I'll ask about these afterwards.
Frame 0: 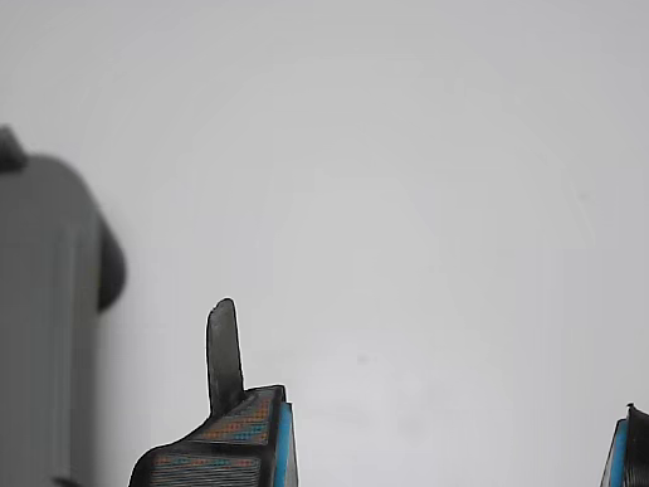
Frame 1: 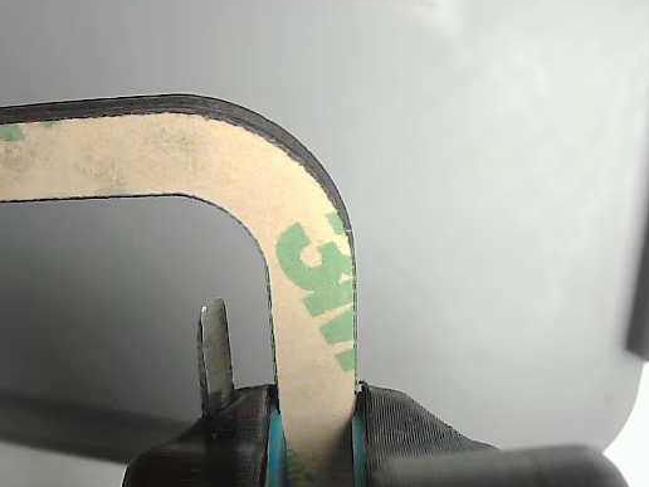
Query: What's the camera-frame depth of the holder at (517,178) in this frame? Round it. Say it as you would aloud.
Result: Twenty-five centimetres.
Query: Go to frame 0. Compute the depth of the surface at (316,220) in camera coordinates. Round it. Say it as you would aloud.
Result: Thirty-seven centimetres.
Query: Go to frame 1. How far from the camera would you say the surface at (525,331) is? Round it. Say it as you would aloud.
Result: Twenty-five centimetres.
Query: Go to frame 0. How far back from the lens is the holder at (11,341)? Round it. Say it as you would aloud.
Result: Twenty-nine centimetres.
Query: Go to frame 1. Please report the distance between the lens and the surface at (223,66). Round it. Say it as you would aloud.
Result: Twenty-five centimetres.
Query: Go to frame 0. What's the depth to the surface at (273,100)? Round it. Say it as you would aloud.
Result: Thirty-nine centimetres.
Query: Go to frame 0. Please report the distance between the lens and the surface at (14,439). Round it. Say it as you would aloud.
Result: Twenty-seven centimetres.
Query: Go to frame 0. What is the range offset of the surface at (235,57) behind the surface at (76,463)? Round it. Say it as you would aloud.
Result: Fourteen centimetres.
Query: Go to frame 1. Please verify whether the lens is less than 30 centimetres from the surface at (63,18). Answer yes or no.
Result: Yes.
